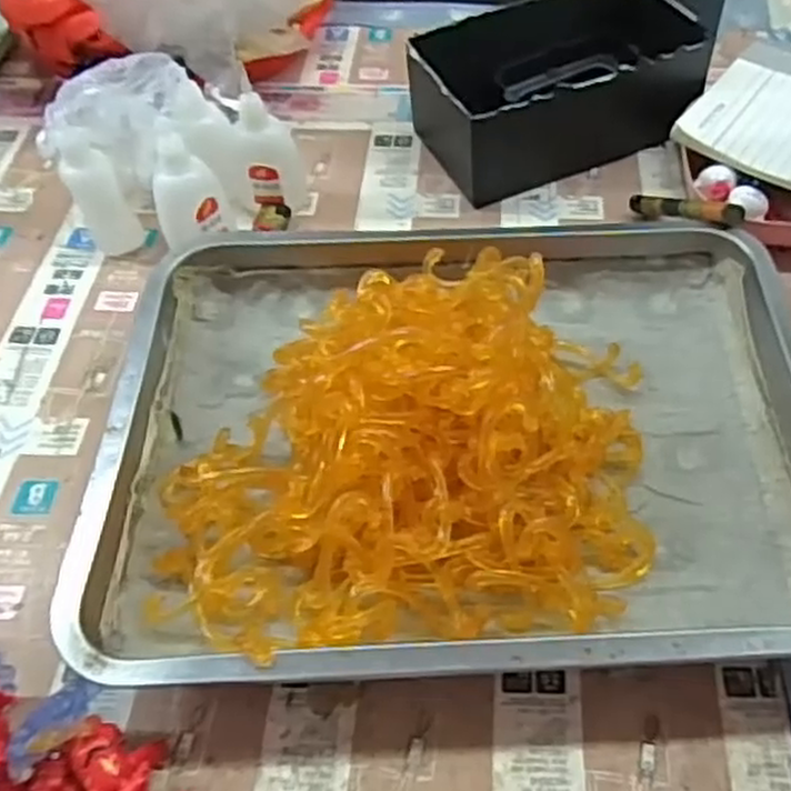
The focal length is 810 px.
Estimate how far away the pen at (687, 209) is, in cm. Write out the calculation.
Edge pixels: (628, 204), (745, 216)
Real size across the view: about 7.2 cm
Size in pixels = sqrt((745 - 628)^2 + (216 - 204)^2) = 118 px
Depth = focal length * real size / size in pixels = 810 * 7.2 / 118 = 49.4 cm
